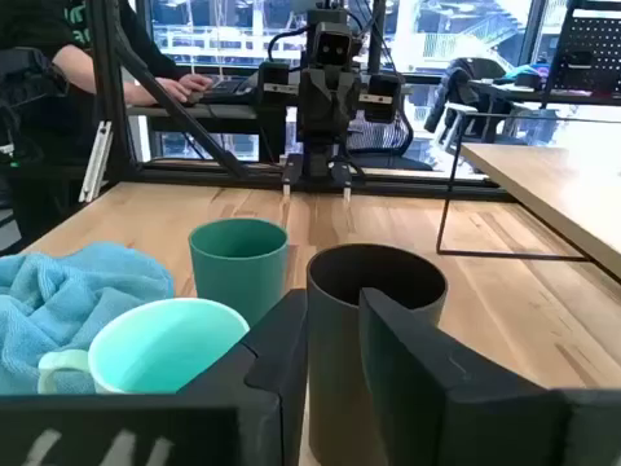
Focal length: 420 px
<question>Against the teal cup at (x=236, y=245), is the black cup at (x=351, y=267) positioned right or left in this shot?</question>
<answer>right</answer>
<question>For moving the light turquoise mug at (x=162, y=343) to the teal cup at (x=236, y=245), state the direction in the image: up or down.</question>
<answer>up</answer>
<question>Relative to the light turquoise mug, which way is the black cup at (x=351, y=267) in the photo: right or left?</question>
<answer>right</answer>
